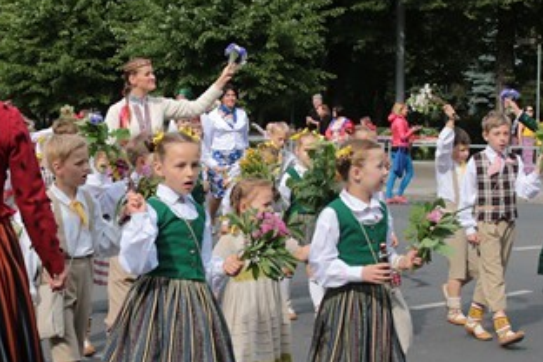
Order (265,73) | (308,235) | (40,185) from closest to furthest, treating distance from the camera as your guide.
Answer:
(40,185) → (308,235) → (265,73)

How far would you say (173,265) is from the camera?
566 cm

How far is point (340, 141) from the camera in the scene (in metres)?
6.44

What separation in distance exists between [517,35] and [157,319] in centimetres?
2929

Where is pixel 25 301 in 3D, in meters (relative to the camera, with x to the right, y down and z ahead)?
(-1.07, 0.53, 5.05)

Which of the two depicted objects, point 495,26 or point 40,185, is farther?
point 495,26

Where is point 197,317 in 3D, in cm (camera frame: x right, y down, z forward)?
(-35, 65, 554)

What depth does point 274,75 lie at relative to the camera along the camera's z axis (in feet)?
94.9

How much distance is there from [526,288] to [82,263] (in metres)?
6.77

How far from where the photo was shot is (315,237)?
588 centimetres

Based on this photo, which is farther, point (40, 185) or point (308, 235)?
point (308, 235)

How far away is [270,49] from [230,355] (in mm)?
23574

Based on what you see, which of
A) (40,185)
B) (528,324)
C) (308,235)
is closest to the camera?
(40,185)

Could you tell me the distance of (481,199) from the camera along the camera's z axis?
10203 millimetres

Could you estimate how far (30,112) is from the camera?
3343 centimetres

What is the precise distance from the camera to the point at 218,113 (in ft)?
45.0

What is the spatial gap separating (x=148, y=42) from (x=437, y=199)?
23477 mm

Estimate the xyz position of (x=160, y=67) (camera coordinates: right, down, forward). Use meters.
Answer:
(-2.78, -2.87, 29.33)

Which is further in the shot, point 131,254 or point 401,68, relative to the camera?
point 401,68

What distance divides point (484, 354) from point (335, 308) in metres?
3.61

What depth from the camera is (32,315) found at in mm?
5123

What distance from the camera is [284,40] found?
2907 centimetres

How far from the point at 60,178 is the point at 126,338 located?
150 centimetres
